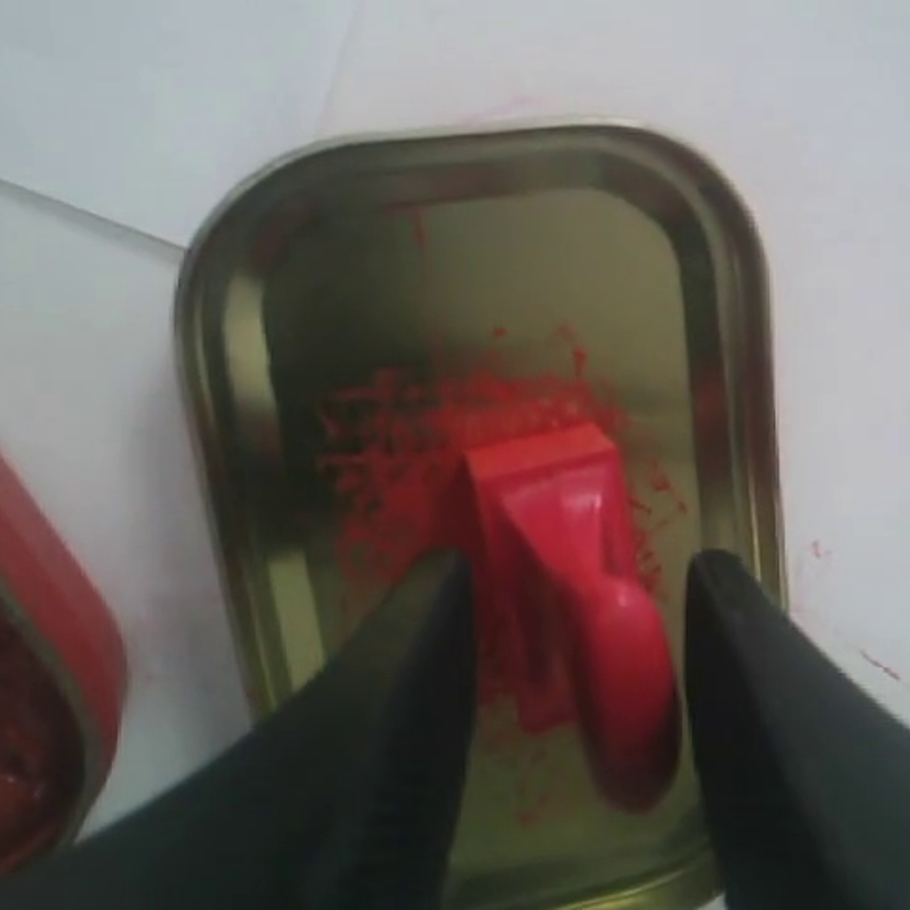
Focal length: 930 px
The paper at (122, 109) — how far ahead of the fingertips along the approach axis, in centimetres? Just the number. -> 4.0
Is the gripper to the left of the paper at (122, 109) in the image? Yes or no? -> No.
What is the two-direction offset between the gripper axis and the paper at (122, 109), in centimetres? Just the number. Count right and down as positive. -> -6.4, -6.5
